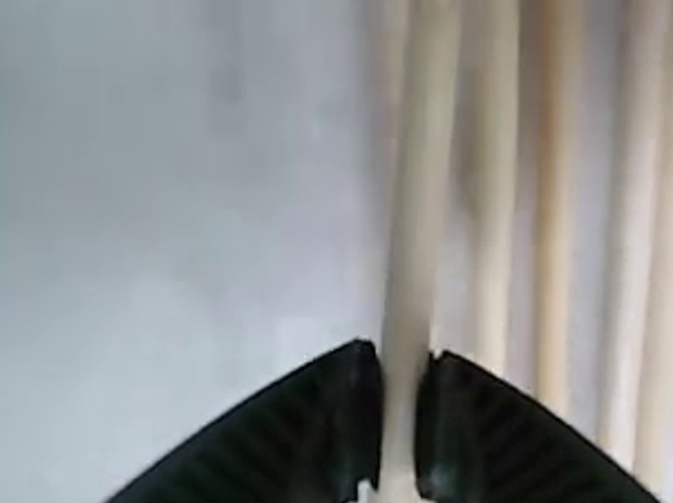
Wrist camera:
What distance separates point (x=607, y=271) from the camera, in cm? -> about 15.4cm
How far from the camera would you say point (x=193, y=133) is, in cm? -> about 14.8cm
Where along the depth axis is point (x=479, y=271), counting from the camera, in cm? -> about 14.5cm
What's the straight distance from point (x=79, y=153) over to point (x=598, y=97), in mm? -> about 76mm
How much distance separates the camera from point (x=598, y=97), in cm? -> about 14.5cm
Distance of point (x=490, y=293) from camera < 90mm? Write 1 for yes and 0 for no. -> 0
